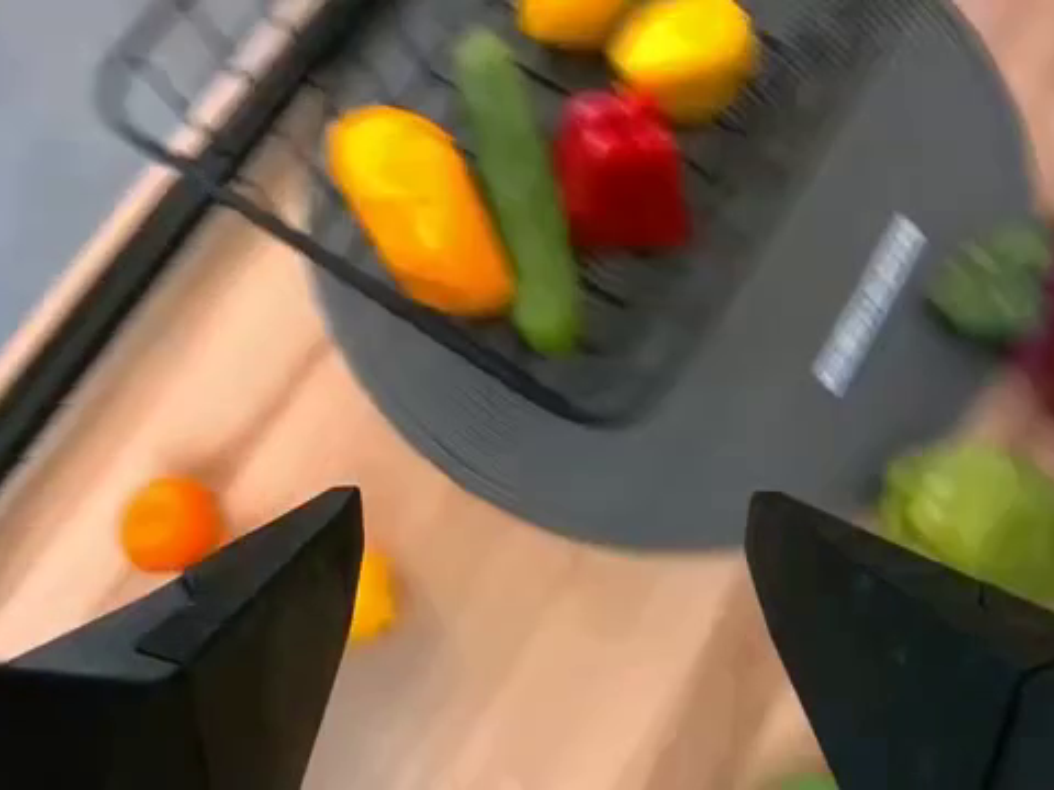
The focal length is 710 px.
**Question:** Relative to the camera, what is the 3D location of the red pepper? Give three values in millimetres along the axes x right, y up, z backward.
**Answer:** 46, 107, -295

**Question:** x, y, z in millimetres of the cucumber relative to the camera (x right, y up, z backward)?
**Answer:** 4, 115, -329

